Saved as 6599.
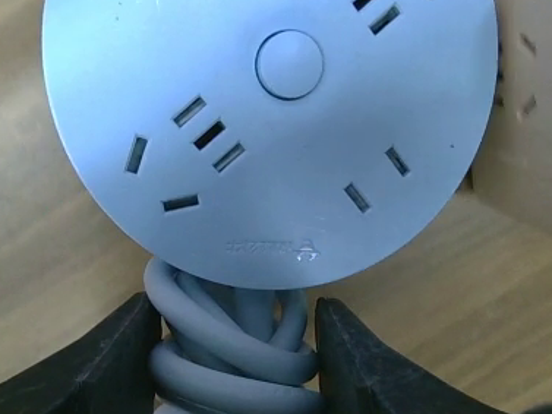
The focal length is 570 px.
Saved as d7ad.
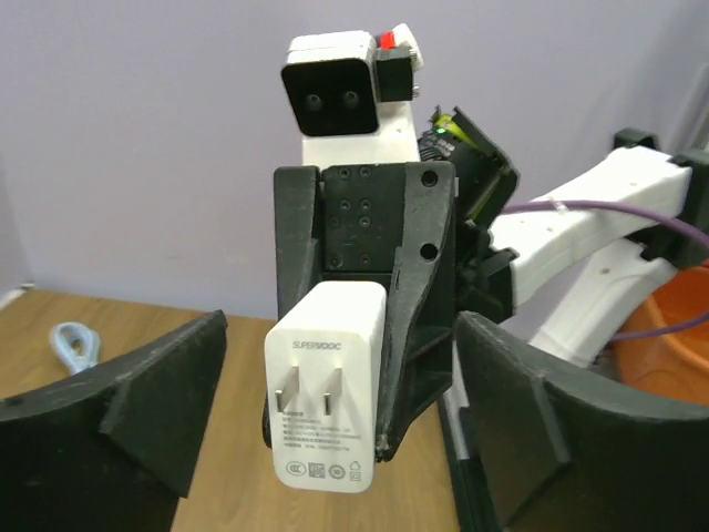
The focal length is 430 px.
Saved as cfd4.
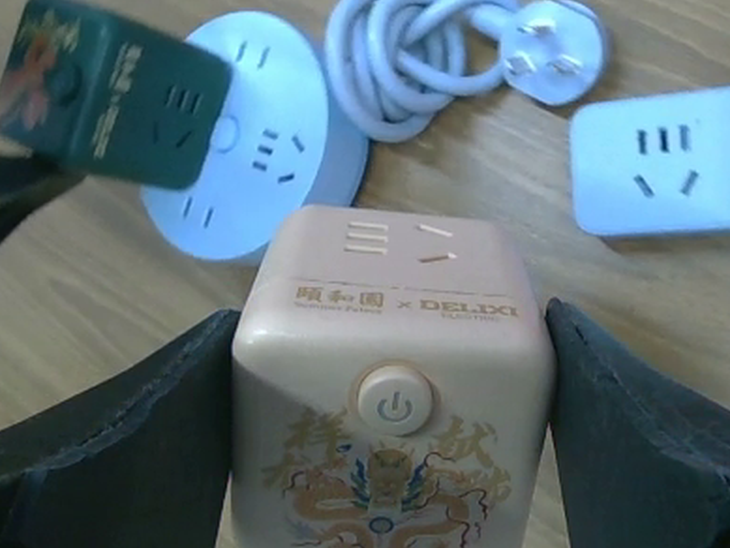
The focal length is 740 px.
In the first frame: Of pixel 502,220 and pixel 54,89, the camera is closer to pixel 54,89.
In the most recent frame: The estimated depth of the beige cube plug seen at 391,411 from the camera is 126 mm.
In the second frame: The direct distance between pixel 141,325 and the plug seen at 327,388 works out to 679 mm.
